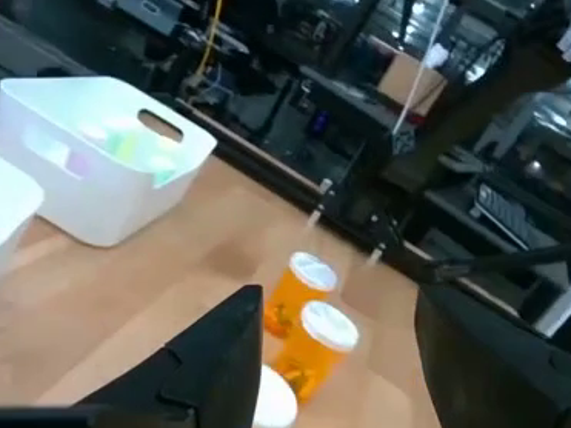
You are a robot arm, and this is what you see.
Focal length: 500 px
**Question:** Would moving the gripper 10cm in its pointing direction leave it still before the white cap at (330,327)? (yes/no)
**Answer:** Yes.

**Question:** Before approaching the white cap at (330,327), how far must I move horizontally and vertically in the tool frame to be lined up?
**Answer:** Right by 2.0cm; down by 13.9cm.

